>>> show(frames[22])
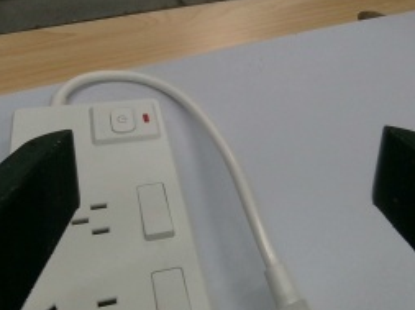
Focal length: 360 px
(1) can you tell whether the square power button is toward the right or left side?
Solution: Left
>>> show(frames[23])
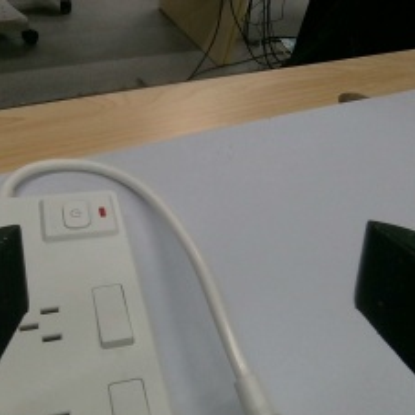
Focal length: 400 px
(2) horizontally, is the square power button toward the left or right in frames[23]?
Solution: Left
